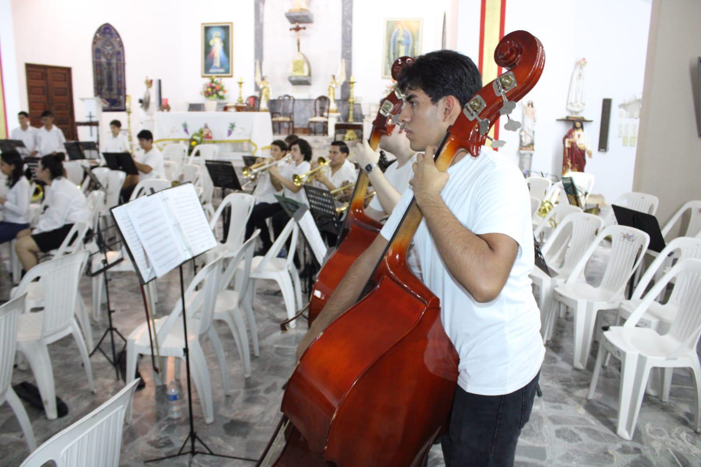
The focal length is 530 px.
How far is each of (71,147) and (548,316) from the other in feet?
26.0

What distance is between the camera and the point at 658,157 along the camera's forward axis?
15.7 ft

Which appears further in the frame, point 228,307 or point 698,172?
point 698,172

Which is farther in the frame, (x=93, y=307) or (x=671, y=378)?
(x=93, y=307)

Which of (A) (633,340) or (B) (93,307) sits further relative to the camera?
(B) (93,307)

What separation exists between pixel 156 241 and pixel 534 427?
2093 millimetres

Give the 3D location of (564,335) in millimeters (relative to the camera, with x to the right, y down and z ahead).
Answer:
(1614, 769, 3982)

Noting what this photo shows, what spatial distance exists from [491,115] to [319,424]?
2.54 ft

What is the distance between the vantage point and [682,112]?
182 inches

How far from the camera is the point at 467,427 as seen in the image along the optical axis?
1.23 metres

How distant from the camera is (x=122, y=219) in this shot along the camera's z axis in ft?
6.71

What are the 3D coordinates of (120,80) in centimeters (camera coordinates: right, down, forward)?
(-597, -397, 1369)

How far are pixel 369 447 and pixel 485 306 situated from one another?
0.40 meters

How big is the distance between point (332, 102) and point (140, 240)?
10.5m

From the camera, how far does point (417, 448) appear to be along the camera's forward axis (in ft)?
3.98

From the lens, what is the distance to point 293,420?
1.26 meters

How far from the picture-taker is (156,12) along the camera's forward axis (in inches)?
559

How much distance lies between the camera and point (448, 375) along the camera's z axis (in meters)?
1.20

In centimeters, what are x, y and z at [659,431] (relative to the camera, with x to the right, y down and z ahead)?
(159, 102, 271)

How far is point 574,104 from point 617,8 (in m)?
1.85

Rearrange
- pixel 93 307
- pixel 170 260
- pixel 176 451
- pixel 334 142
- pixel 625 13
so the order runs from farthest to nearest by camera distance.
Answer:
pixel 625 13 → pixel 334 142 → pixel 93 307 → pixel 176 451 → pixel 170 260

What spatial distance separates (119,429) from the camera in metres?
1.46

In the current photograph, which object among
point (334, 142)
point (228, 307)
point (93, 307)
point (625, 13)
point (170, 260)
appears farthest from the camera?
point (625, 13)
